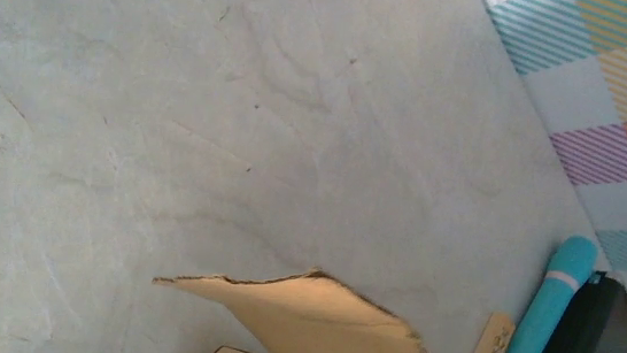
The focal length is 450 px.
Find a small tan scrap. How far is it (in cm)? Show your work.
Pixel: (494, 342)
Edge pixels: (480, 335), (505, 347)
Apparent size = sqrt((505 - 480)^2 + (347 - 335)^2) = 28 px
True size ≈ 3.1 cm
Distance = focal length * true size / apparent size = 450 * 3.1 / 28 = 49.8 cm
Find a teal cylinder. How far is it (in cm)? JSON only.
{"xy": [544, 315], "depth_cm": 50.5}
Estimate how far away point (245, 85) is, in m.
0.314
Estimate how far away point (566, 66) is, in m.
0.475
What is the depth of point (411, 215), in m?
0.413
